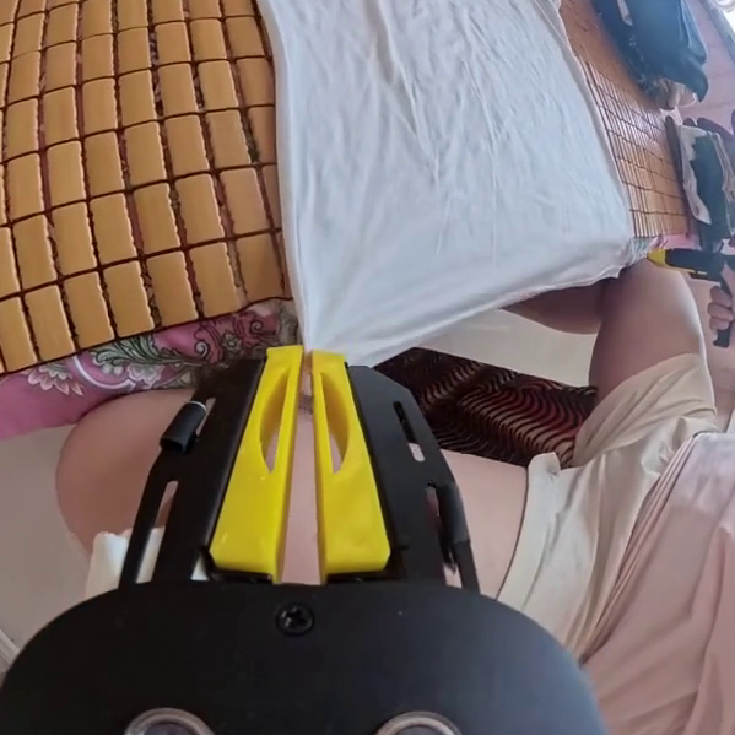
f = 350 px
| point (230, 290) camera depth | 18 cm. |
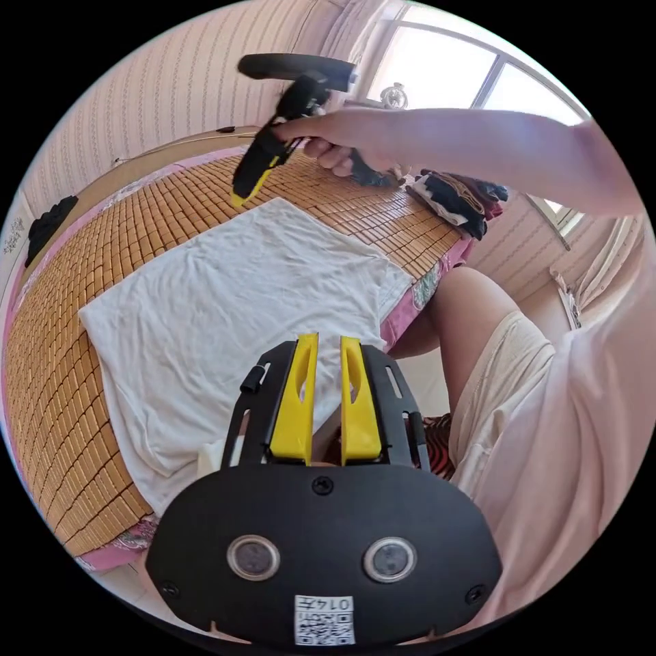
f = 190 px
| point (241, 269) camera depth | 28 cm. |
